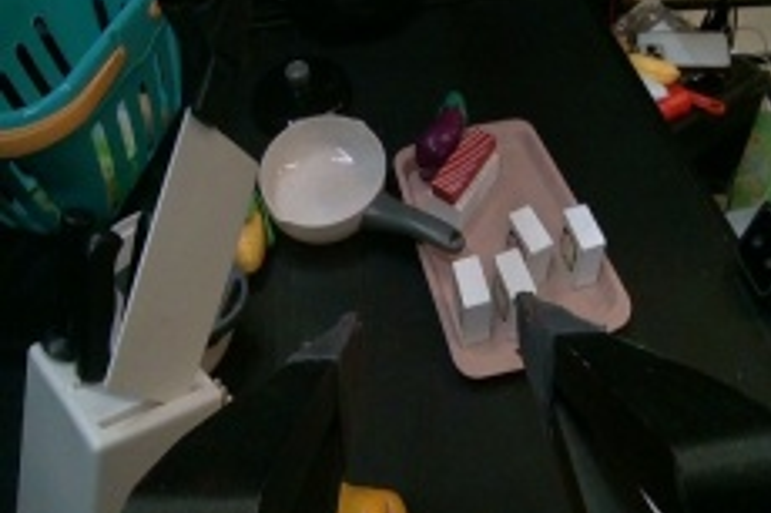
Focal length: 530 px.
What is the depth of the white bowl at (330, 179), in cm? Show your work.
True size ≈ 12.3 cm
Opposite edges: (321, 115), (321, 243)
Size in the image = 243 - 115 = 128 px
Distance = focal length * true size / size in the image = 530 * 12.3 / 128 = 50.9 cm
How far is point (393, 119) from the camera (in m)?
0.588
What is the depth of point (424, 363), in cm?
40.8
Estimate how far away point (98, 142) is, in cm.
46.5
